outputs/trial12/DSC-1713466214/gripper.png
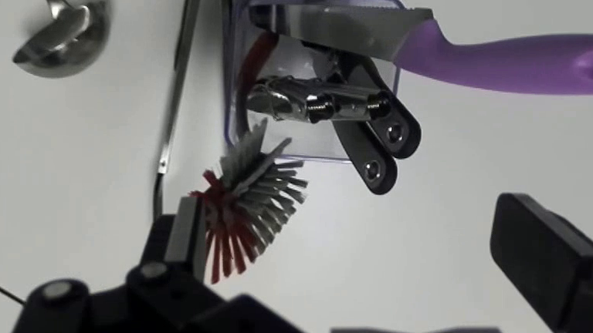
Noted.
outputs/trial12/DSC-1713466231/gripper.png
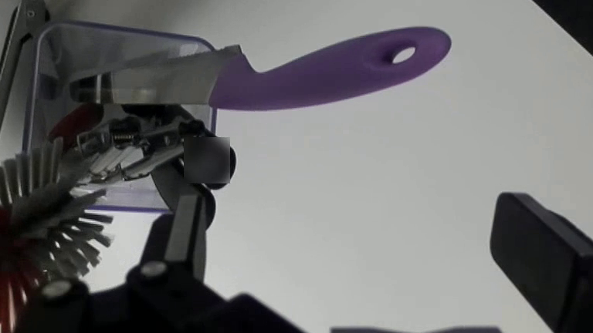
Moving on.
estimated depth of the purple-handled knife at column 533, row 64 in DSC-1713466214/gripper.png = 248 mm
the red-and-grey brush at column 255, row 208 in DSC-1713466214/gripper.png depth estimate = 287 mm
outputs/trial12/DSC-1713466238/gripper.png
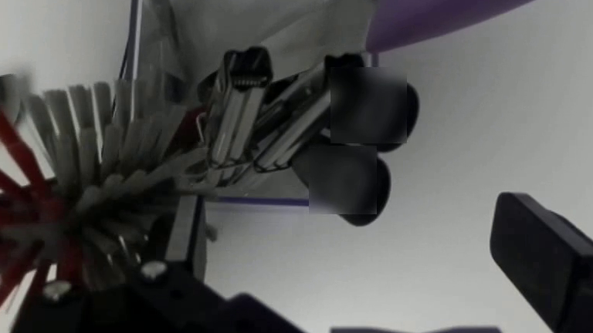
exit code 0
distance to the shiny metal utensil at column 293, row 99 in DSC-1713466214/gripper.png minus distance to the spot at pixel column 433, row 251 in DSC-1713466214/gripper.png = -241 mm
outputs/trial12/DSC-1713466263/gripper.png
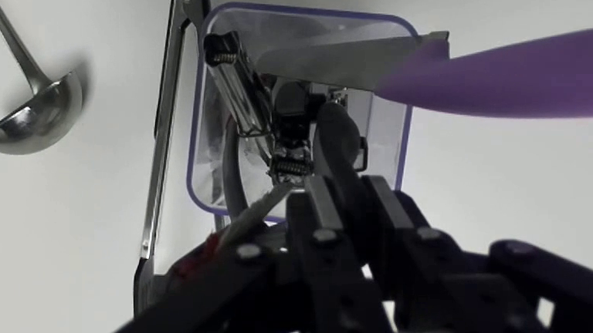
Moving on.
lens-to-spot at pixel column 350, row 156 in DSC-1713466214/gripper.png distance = 334 mm
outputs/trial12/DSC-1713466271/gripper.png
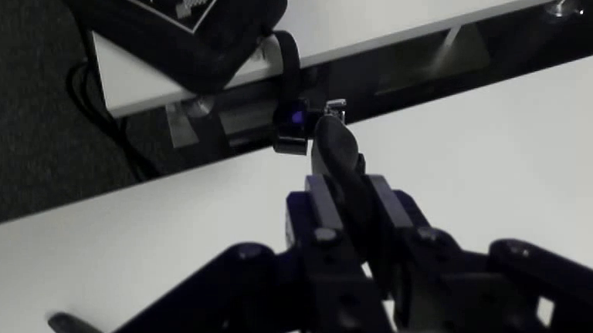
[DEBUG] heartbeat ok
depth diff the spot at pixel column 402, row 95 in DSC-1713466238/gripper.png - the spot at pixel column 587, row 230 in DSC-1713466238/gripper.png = -221 mm
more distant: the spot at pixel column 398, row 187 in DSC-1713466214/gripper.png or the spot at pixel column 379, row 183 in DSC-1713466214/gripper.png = the spot at pixel column 398, row 187 in DSC-1713466214/gripper.png
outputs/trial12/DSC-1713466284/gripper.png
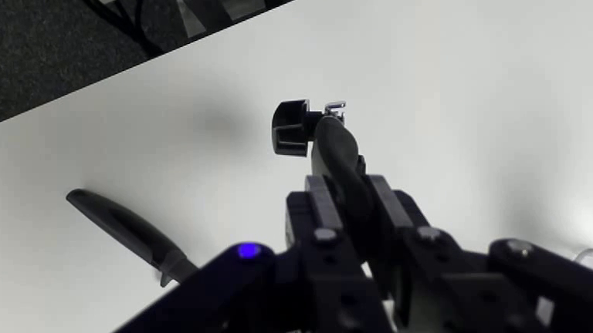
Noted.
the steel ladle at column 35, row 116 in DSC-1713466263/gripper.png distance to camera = 370 mm
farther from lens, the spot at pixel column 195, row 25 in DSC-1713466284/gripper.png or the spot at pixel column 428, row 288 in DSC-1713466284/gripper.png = the spot at pixel column 195, row 25 in DSC-1713466284/gripper.png
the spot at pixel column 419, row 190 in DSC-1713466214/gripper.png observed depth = 539 mm
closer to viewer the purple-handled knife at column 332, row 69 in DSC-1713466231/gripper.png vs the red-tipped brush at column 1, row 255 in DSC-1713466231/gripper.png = the red-tipped brush
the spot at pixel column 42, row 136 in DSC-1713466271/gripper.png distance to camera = 1296 mm
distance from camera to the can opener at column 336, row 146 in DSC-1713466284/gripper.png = 187 mm
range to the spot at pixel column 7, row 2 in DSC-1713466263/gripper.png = 424 mm
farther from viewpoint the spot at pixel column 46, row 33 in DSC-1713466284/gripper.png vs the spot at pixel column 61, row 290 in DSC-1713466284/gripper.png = the spot at pixel column 46, row 33 in DSC-1713466284/gripper.png
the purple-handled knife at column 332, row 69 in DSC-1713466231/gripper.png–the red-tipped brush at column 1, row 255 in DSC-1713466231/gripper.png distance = 162 mm
